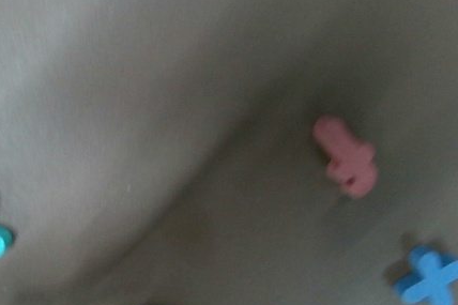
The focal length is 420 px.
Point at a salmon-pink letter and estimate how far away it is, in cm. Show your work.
Pixel: (347, 155)
Endpoints: (315, 123), (373, 186)
Apparent size = sqrt((373 - 315)^2 + (186 - 123)^2) = 86 px
Physical size: about 3.4 cm
Distance from the camera = focal length * physical size / apparent size = 420 * 3.4 / 86 = 16.6 cm
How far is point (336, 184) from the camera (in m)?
0.168
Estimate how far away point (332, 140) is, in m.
0.158
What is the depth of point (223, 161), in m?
0.161
